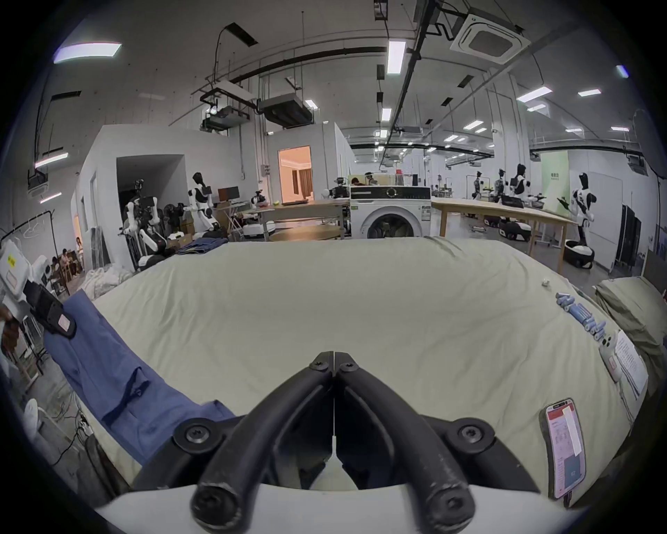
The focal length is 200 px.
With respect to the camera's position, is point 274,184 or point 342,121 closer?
point 274,184

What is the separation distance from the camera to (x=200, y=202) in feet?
10.266

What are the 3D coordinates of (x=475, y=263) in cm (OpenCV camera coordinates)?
(51.5, -1.3, 59.5)

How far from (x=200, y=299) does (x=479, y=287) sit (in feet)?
2.594

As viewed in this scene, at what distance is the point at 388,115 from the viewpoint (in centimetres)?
538.7

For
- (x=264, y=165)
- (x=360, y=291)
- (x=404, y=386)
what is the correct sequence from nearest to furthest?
(x=404, y=386), (x=360, y=291), (x=264, y=165)

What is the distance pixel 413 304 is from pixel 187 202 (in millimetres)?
5418

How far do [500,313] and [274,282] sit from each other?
1.991ft

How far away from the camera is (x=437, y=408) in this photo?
18.8 cm

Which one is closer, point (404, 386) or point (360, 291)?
point (404, 386)

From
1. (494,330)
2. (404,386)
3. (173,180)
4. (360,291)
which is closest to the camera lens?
(404,386)

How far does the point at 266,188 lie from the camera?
5906mm

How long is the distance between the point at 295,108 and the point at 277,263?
5.481 metres

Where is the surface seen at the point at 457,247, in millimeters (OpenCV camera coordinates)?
(548, -87, 758)

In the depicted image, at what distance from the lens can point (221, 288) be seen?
0.553 meters

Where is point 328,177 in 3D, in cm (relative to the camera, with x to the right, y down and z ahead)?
(-14.5, -284.7, 584.6)

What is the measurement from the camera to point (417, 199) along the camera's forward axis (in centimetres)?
124.2

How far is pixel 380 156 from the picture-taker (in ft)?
23.009

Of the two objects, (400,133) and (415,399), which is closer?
(415,399)

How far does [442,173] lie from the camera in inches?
248.83

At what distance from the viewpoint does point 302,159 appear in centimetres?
603.8

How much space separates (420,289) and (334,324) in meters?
0.250

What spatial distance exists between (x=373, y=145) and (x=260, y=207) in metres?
7.039
